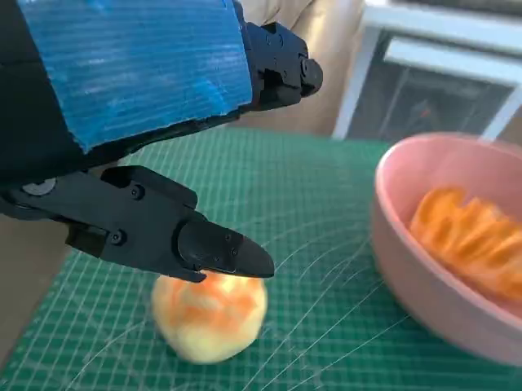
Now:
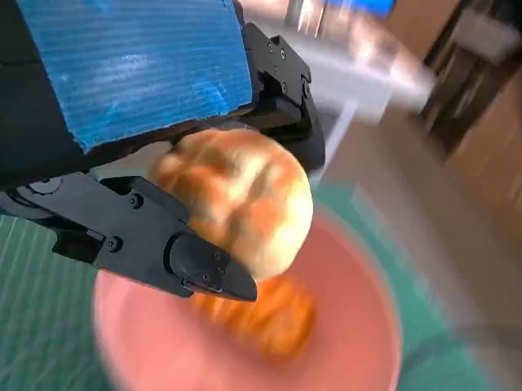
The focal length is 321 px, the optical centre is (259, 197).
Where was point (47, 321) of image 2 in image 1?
[285, 244]
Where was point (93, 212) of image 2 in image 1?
on the gripper
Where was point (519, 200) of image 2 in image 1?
out of view
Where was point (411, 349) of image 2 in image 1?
out of view
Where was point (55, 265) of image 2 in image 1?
[281, 205]
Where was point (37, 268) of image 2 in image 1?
[269, 205]
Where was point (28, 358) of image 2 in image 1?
[279, 267]
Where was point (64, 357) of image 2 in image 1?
[303, 271]
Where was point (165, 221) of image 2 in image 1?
on the gripper
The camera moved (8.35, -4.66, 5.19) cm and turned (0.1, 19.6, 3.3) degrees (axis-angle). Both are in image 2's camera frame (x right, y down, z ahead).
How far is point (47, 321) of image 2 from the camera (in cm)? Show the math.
Match in image 1: (285, 244)
Lens distortion: small
With the camera's turn undone = (285, 244) rotated by (-0.1, -19.6, -3.3) degrees = (176, 248)
Disparity in x = 176 - 47 = 129 px
Pixels from centre = 176 - 259 = -83 px
Depth = (focal length · move right - pixels from centre · move ahead) / disparity = (321 · 8.35 - (-83) · 5.19) / 129 = (2680.35 - (-430.77)) / 129 = 3111.12 / 129 = 24.1 cm
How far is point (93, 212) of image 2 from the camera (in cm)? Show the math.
Match in image 1: it moves with the camera, so can't triangulate
Estimated depth ≈ 7.3 cm
